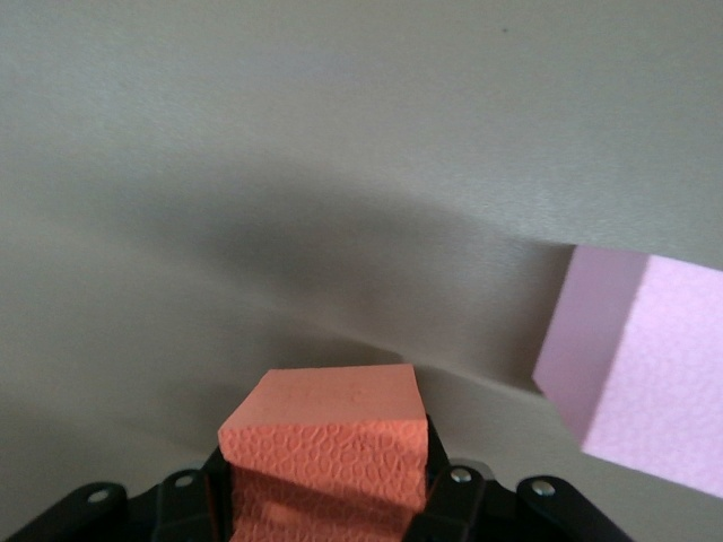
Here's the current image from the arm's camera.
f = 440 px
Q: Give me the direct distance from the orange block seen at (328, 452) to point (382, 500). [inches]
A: ~0.8 in
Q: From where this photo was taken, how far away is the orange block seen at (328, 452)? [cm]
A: ~11.9 cm
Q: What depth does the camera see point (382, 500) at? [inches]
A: ~4.7 in
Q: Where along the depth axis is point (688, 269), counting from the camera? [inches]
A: ~4.6 in
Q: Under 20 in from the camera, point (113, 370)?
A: Yes
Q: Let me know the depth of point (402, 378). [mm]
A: ~154 mm
